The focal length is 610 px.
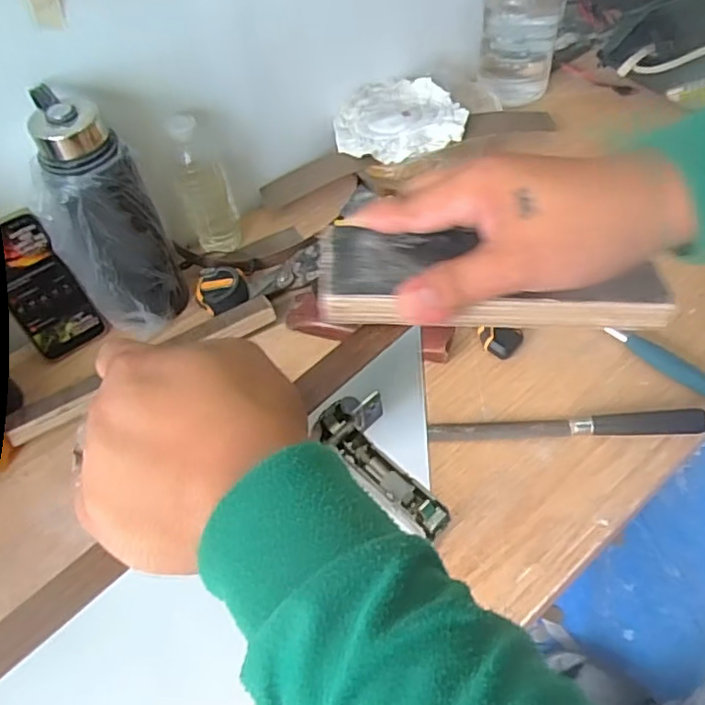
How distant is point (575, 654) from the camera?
104.4cm

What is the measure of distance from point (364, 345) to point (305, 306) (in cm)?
41.9

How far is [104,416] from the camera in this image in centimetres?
24.8

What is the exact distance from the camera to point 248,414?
23.9 cm

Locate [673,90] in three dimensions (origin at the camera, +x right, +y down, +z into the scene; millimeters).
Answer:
(458, -374, 871)

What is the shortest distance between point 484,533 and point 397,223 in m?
0.367

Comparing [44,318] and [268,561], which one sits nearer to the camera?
[268,561]

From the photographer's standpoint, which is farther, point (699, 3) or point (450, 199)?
point (699, 3)

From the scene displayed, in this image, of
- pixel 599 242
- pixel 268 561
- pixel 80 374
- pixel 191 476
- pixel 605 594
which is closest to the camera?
pixel 268 561

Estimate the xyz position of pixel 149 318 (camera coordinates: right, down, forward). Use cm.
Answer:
(-23.7, -4.0, 71.3)

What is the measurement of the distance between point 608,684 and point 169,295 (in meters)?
0.907

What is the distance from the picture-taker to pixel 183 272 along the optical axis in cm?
77.4

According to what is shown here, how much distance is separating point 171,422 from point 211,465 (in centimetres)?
2.5

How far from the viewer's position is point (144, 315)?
2.312ft

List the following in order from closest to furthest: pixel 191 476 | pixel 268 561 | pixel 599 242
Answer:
pixel 268 561
pixel 191 476
pixel 599 242

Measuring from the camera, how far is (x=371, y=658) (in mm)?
168

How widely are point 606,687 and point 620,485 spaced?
57.4 cm

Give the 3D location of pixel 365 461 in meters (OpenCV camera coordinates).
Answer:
(0.007, 0.054, 0.302)

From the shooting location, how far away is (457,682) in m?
0.165

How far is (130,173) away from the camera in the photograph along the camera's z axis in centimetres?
60.6

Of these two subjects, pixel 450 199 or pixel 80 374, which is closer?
pixel 450 199

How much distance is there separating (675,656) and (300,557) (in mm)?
1107

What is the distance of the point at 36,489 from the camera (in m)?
0.618
